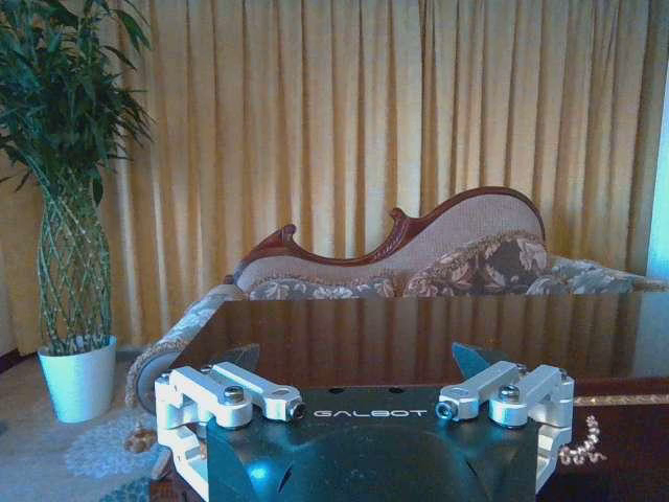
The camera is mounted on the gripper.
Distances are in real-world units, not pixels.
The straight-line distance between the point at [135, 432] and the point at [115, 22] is 2.29 m.
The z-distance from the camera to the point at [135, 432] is 1.32 m.
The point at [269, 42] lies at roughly 2.48 m from the camera.
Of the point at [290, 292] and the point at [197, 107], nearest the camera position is the point at [290, 292].
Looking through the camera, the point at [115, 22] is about 2.38 m away.
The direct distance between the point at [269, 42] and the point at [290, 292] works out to 1.59 m.
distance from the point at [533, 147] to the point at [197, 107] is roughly 2.16 m
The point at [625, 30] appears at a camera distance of 2.64 m.
